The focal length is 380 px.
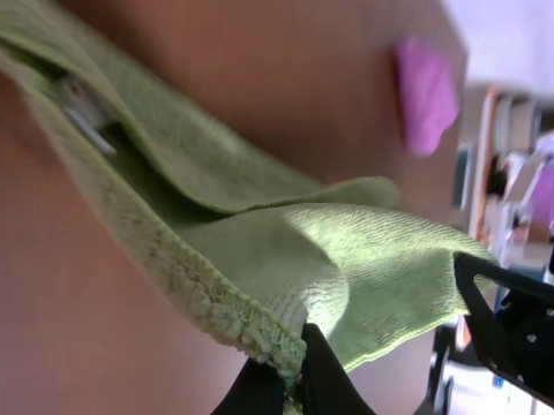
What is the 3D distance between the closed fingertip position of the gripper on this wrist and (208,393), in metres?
0.223

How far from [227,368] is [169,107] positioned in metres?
0.203

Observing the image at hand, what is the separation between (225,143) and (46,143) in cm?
11.2

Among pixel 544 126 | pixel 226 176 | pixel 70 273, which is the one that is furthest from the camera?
pixel 544 126

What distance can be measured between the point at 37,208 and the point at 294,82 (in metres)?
0.222

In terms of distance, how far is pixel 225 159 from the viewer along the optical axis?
0.260 m

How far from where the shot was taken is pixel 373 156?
47.2cm

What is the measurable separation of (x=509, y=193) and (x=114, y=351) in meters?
1.281

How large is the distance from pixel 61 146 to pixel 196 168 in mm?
84

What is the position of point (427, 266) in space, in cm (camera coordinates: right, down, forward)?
(9.7, 3.8, 23.7)

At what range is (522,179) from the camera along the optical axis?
115.9 cm

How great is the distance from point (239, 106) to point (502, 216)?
46.56 inches

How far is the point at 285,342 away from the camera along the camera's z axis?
79 millimetres

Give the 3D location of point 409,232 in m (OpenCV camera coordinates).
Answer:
(0.078, 0.015, 0.220)

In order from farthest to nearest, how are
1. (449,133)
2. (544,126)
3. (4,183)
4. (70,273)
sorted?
(544,126), (449,133), (70,273), (4,183)

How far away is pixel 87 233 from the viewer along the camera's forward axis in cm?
19.6

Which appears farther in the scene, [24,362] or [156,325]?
[156,325]

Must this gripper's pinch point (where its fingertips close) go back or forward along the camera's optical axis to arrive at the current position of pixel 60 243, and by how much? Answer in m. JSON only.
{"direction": "forward", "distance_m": 0.091}

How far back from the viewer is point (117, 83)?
0.196m

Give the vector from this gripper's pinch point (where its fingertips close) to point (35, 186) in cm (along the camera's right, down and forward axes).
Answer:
(-11.3, -4.4, 7.9)

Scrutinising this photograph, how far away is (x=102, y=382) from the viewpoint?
21.3cm

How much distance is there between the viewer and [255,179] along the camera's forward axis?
0.936 feet

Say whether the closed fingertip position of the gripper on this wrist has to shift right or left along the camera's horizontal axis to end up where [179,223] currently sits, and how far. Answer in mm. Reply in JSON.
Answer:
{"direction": "left", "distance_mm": 58}

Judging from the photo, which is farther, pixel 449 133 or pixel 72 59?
pixel 449 133

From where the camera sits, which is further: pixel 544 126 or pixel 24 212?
pixel 544 126

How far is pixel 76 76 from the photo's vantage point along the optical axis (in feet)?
0.576

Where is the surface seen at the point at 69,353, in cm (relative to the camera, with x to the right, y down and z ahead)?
(-10.8, 7.6, 19.6)
